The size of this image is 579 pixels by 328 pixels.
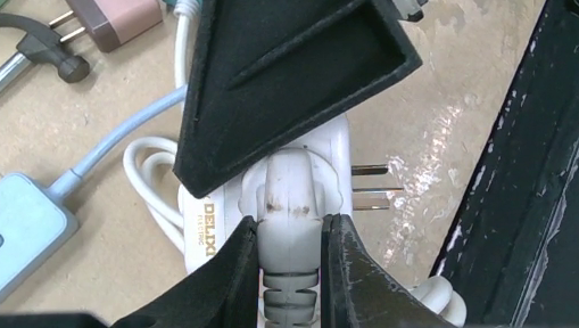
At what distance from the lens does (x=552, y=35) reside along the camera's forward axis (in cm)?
35.4

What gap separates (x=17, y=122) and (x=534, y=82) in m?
0.35

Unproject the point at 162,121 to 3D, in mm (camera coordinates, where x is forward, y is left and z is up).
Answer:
(312, 79, 27)

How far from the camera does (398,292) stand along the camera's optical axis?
0.294 feet

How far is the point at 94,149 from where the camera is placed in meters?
0.30

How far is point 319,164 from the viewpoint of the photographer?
0.15m

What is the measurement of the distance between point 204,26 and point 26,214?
185 millimetres

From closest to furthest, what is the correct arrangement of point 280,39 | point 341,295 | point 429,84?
point 341,295 < point 280,39 < point 429,84

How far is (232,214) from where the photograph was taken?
16.1cm

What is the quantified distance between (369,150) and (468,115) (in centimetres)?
7.9

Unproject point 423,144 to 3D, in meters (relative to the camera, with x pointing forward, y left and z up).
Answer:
(0.331, -0.093, 0.014)

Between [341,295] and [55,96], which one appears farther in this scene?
[55,96]

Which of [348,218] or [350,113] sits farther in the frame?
[350,113]

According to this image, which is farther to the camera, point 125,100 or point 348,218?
point 125,100

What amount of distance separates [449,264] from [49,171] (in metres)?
0.26

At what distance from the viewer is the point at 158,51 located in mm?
318

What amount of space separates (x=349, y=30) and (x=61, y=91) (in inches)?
9.14

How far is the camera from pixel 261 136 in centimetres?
14.6

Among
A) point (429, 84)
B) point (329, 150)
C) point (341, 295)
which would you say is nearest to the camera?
point (341, 295)

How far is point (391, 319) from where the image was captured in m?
0.08

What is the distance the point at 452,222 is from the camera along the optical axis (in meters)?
0.33

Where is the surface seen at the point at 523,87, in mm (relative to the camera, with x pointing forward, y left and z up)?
(345, -173, 56)

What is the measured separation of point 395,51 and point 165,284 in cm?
21.9
